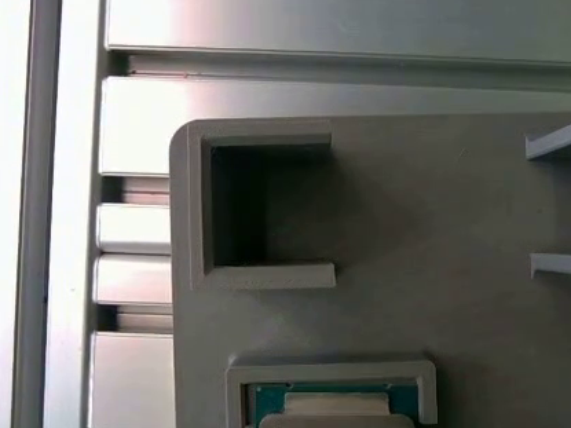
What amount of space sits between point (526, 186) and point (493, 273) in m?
0.028

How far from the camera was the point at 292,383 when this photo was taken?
147 millimetres

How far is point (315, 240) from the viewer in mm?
162

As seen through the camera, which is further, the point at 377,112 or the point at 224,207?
the point at 377,112

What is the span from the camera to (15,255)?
172 millimetres

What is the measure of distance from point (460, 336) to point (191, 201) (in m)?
0.090

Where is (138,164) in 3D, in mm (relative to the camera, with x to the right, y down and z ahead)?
(-45, -15, 172)

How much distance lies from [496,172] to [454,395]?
0.222ft

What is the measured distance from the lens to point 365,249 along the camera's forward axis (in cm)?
16.1

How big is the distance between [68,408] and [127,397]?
19 mm

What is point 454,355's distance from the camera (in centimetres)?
15.9

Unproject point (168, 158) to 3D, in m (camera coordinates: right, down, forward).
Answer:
(-0.036, -0.017, 0.171)

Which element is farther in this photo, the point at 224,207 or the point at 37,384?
the point at 37,384

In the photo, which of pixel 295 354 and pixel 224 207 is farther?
pixel 295 354

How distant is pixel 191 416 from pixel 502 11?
0.157 meters

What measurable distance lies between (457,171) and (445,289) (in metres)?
0.036

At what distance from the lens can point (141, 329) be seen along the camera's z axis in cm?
17.3

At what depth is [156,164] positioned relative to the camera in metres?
0.171

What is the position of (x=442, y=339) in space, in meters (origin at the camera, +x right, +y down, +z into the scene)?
(0.047, 0.037, 0.159)

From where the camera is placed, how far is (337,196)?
0.532 feet

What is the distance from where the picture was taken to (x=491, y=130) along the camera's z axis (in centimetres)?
16.1
